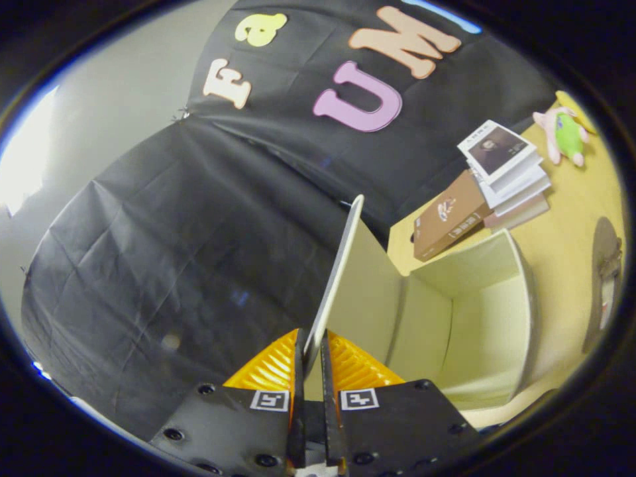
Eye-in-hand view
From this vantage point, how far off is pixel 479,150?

About 43.0 centimetres

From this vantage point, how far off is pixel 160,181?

About 65.3 centimetres

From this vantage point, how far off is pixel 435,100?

About 55.1 centimetres

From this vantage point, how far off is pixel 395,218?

About 104.7 centimetres

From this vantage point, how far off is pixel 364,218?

About 106.9 centimetres

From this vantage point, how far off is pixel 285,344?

About 11.1 centimetres

